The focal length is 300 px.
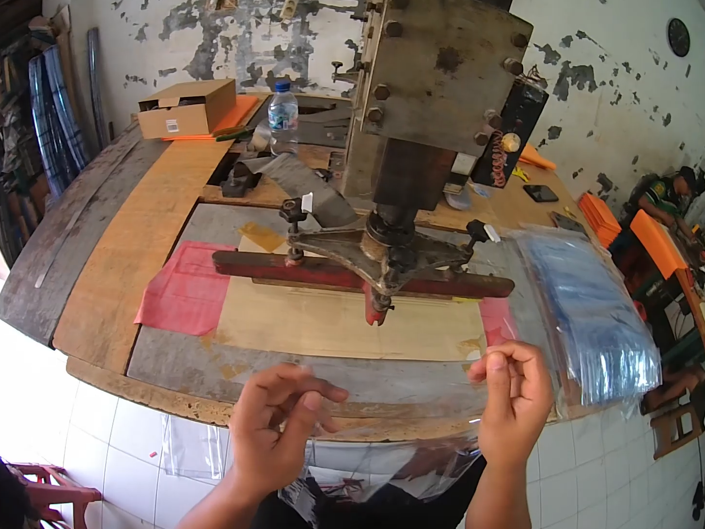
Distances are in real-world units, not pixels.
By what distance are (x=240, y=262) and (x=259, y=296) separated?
7.9cm

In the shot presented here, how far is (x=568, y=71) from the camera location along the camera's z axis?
1.087m

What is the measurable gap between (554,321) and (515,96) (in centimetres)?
45.4

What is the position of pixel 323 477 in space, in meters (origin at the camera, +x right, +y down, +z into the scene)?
(-0.116, 0.813, 0.926)

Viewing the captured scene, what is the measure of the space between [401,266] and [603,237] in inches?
83.43

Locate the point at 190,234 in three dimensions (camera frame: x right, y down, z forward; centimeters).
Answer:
(-32.0, -5.9, 52.4)

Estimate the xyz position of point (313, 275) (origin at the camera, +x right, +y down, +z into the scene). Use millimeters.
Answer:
(-56, 16, 427)

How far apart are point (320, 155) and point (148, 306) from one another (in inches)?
21.76

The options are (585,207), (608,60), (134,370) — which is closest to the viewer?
(134,370)

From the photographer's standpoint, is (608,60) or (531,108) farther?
(608,60)

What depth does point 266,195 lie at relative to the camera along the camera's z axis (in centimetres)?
62.8

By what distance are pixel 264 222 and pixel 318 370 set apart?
31.2cm

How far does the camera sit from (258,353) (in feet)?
1.342

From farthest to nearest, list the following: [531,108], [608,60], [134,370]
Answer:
1. [608,60]
2. [531,108]
3. [134,370]

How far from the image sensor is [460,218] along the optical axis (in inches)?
26.39

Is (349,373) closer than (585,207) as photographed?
Yes

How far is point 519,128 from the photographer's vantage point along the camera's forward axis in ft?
1.573

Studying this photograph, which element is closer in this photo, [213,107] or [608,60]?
[213,107]

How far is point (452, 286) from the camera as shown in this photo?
44.6cm

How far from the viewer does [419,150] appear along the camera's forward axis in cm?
25.6

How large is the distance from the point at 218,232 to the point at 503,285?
53.1 centimetres

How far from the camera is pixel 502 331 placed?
48.7 centimetres

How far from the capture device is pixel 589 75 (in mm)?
1075
